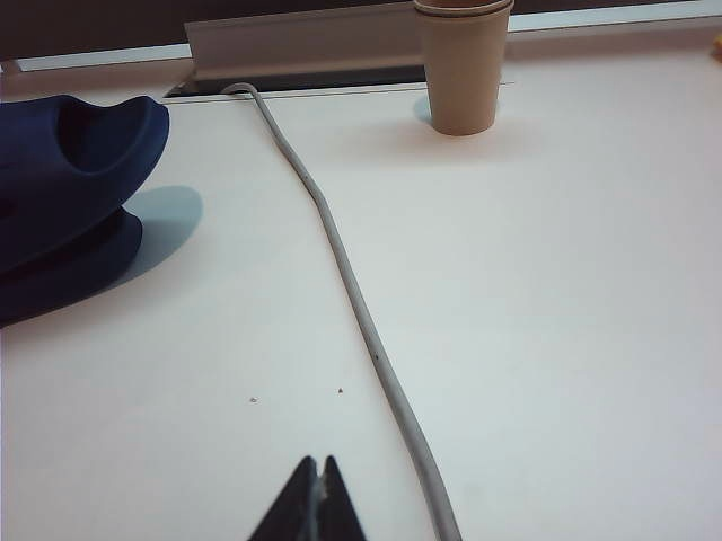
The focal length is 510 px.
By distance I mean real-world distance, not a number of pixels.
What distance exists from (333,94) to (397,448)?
417mm

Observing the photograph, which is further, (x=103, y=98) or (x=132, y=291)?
(x=103, y=98)

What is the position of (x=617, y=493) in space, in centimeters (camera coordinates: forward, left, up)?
(19.2, -9.3, -8.4)

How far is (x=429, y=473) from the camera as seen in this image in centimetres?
20.5

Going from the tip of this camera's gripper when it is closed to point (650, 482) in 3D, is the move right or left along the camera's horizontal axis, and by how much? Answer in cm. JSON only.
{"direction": "right", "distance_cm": 11.5}

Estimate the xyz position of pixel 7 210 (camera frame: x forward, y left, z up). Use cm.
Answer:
(27.2, 19.1, 3.1)

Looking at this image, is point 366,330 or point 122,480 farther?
point 366,330

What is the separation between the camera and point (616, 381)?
230 mm

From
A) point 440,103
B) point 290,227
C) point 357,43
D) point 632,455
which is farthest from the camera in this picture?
point 357,43

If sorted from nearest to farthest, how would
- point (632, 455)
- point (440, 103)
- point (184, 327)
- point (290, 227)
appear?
point (632, 455) → point (184, 327) → point (290, 227) → point (440, 103)

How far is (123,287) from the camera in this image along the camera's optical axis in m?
0.327

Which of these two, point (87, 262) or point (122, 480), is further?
point (87, 262)

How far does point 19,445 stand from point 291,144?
0.305 m

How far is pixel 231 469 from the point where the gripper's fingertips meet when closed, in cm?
14.2

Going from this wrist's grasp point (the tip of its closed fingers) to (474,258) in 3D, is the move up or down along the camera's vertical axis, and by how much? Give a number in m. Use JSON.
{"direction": "up", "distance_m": 0.043}

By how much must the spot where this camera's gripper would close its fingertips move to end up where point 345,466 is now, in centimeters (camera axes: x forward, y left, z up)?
(11.9, 0.0, -4.5)

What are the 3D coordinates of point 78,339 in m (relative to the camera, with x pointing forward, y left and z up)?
(0.294, 0.165, -0.041)

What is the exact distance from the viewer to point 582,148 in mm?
389

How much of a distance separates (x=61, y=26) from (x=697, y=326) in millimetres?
799

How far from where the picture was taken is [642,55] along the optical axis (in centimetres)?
51.4

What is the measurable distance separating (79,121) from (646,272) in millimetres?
359

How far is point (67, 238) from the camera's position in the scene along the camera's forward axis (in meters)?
0.292

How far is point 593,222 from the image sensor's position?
31.9 centimetres

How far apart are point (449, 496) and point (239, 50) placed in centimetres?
58.9

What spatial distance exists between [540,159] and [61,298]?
340 mm

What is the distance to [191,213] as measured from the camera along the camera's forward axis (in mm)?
387

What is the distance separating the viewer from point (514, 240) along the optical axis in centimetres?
31.5
